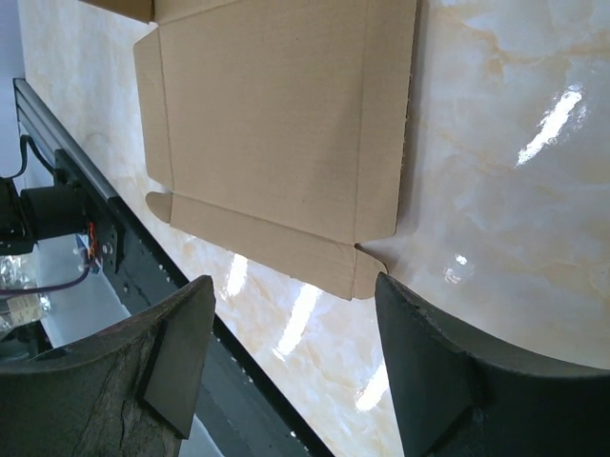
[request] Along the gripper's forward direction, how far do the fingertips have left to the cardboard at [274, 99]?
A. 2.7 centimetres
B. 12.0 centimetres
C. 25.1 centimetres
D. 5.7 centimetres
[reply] B. 12.0 centimetres
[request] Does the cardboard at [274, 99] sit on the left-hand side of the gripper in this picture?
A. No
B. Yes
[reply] B. Yes
